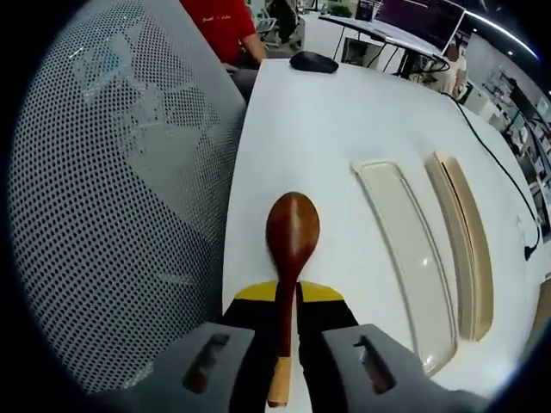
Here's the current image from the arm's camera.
**Question:** Which is more close to camera, the dark brown wooden spoon at <291, 231> or the white table at <293, 129>?
**Answer:** the dark brown wooden spoon

**Question:** Which one's further back, the spot at <362, 61> or the cutlery case at <411, 250>?
**Answer:** The spot at <362, 61>, I'd say.

**Question:** From where this photo was taken, how far away is the spot at <167, 237> (inches)?
**Answer:** Somewhere near 4.3in.

